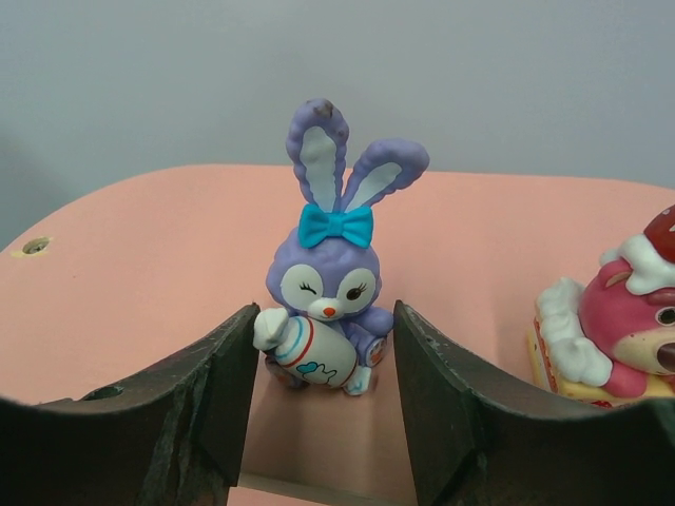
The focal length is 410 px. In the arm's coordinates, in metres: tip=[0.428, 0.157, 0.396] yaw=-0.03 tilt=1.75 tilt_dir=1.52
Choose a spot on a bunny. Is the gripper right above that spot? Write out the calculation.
Bunny: at (324, 281)
Where the gripper would land: (327, 312)
Gap right in the picture ≈ 0.002 m
Gap up in the picture ≈ -0.014 m (measured in the arm's xy plane; from this camera angle, the point appears above the landing spot)
Picture right, in the arm's axes = (cos(yaw), sin(yaw)) = (cos(-0.03), sin(-0.03)) = (1.000, -0.030)
Picture up, in the arm's axes = (-sin(yaw), cos(yaw)) = (0.030, 1.000)
Move = gap right · picture right + gap up · picture up = 0.002 · (1.000, -0.030) + (-0.014) · (0.030, 1.000) = (0.002, -0.014) m
New position = tip + move = (0.428, 0.157) + (0.002, -0.014) = (0.430, 0.143) m
Distance to move = √(0.002² + (-0.014)²) = 0.014 m
Lined up (within 0.02 m)? 0.014 < 0.02, so yes
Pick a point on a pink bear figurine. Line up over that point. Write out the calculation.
Pink bear figurine: at (608, 331)
Where the gripper would land: (327, 312)
Gap right in the picture ≈ 0.077 m
Gap up in the picture ≈ -0.033 m
Picture right, in the arm's axes = (cos(yaw), sin(yaw)) = (cos(-0.03), sin(-0.03)) = (1.000, -0.030)
Picture up, in the arm's axes = (-sin(yaw), cos(yaw)) = (0.030, 1.000)
Move = gap right · picture right + gap up · picture up = 0.077 · (1.000, -0.030) + (-0.033) · (0.030, 1.000) = (0.076, -0.035) m
New position = tip + move = (0.428, 0.157) + (0.076, -0.035) = (0.504, 0.122) m
Distance to move = √(0.076² + (-0.035)²) = 0.084 m
Lined up already (within 0.02 m)? 0.084 ≥ 0.02, so no
